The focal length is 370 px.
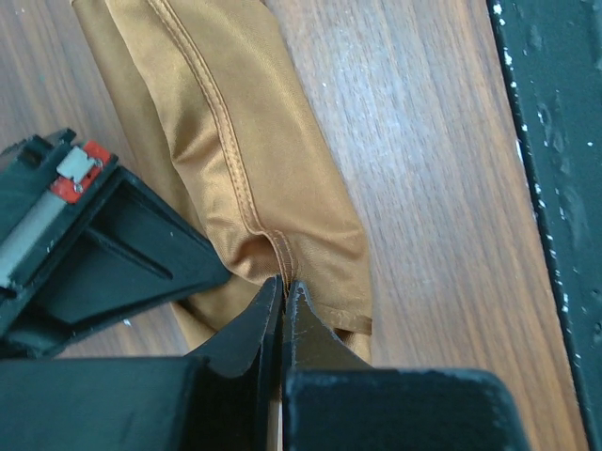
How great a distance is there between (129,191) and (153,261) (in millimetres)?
31

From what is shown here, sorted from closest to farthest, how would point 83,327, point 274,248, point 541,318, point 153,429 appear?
point 153,429, point 83,327, point 274,248, point 541,318

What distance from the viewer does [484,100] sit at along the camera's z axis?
0.608 ft

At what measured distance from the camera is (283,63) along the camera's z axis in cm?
18.2

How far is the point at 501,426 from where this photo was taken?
3.1 cm

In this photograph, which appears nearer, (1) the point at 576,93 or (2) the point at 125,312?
(2) the point at 125,312

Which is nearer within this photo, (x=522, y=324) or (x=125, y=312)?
(x=125, y=312)

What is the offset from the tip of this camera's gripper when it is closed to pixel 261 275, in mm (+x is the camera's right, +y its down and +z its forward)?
(-13, -2, 27)

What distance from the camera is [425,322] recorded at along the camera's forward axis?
0.637 ft

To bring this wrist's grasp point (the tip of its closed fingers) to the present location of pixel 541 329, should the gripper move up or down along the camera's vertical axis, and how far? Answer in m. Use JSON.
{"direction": "down", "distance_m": 0.029}

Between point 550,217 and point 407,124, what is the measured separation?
8.8cm

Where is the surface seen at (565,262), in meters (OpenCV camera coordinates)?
(0.134, 0.018, 0.187)

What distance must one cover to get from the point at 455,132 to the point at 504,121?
2.5cm

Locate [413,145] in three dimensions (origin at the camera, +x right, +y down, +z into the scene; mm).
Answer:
(55, -43, 189)

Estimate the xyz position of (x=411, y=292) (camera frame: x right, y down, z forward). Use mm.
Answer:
(55, 34, 193)

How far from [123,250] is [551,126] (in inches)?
8.24

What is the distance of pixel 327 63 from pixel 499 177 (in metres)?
0.106

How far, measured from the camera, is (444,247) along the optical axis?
19.1 centimetres

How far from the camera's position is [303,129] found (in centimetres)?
18.5

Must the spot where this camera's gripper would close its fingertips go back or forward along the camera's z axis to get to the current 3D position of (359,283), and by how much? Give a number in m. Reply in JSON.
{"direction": "forward", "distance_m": 0.040}

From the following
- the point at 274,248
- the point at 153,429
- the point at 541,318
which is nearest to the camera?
the point at 153,429

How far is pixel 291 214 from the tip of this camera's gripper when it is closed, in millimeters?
46

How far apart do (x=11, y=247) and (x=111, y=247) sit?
3.5 centimetres

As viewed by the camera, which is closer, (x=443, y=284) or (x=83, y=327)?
(x=83, y=327)

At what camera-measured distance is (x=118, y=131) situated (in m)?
0.195

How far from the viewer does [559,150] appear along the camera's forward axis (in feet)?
0.602

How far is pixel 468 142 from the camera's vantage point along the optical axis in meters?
0.187
